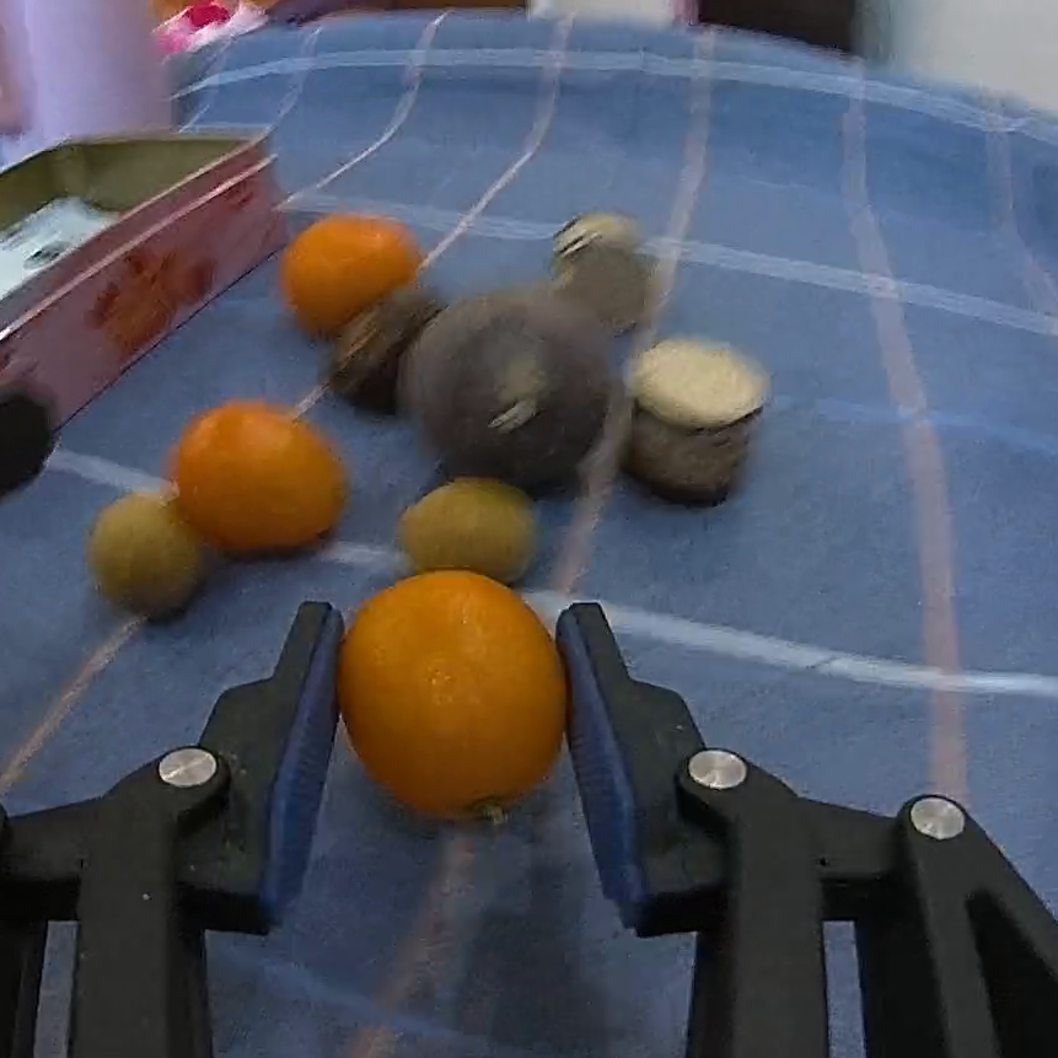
Hey, how wide's the orange?
Answer: approximately 1.2 inches
Given the orange and the desk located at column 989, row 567, return the one closer to the camera.
Answer: the orange
